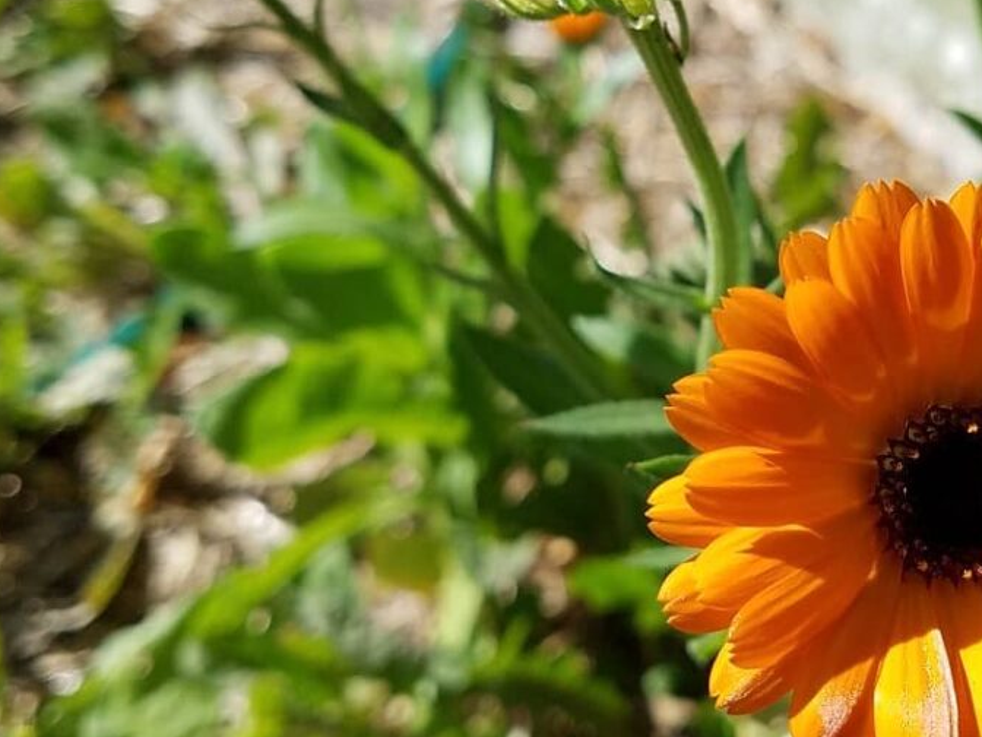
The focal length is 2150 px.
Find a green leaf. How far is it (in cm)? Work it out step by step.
Pixel: (333, 401)
Edges: (199, 424), (444, 386)
Span in the image = √((444 − 199)² + (424 − 386)²) = 248 px
Actual span ≈ 4.4 cm
Depth = focal length × actual span / span in the image = 2150 × 4.4 / 248 = 38.1 cm
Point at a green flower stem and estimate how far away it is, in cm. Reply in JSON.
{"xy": [398, 144], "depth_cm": 26.3}
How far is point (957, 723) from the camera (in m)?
0.214
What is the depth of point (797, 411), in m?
0.218
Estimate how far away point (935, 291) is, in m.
0.216
